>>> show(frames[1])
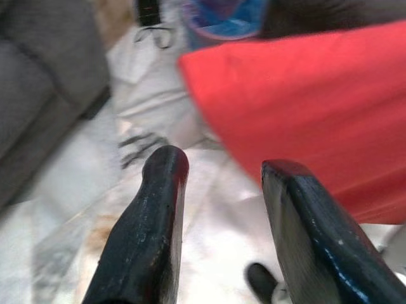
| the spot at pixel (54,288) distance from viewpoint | 688 millimeters |
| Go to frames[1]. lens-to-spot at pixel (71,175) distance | 813 millimeters |
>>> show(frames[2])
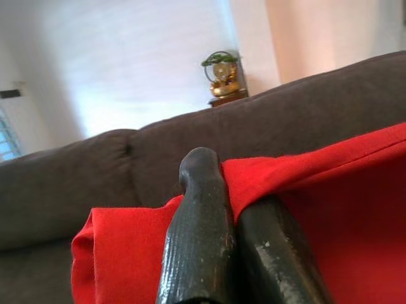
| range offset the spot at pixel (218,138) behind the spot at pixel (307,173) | 446 millimeters |
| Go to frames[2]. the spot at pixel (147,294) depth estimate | 73 millimeters |
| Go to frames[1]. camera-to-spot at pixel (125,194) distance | 779 millimeters |
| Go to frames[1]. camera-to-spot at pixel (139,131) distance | 852 millimeters |
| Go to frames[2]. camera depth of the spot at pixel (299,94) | 483 millimeters |
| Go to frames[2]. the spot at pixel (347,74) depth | 472 millimeters |
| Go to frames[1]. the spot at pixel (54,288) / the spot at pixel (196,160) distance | 522 millimeters |
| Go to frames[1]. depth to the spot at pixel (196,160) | 803 millimeters |
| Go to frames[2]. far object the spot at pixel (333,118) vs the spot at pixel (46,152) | The spot at pixel (46,152) |
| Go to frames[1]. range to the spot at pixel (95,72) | 767 millimeters |
